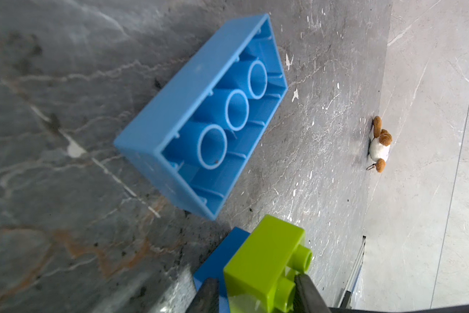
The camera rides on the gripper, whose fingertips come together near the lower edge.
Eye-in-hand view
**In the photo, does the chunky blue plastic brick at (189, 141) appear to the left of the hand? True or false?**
true

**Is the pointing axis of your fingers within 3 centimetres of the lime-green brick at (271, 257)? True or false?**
true

